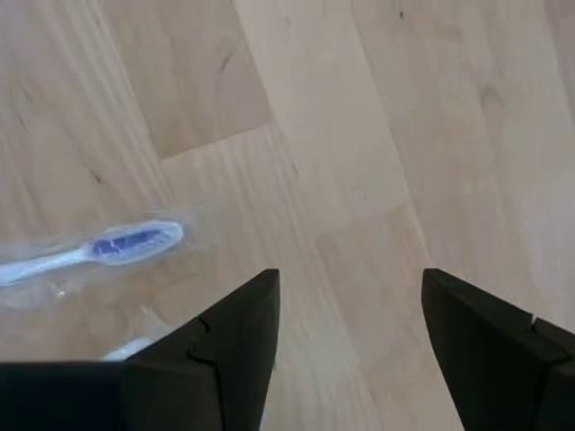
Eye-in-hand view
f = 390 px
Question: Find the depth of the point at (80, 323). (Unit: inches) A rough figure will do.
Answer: 6 inches.

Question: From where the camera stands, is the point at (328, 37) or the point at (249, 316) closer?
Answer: The point at (249, 316).

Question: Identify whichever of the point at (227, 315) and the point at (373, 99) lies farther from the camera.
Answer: The point at (373, 99).

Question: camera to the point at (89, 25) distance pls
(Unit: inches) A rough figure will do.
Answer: 6 inches.

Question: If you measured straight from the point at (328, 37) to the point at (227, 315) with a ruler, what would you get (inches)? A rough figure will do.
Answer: 5 inches.

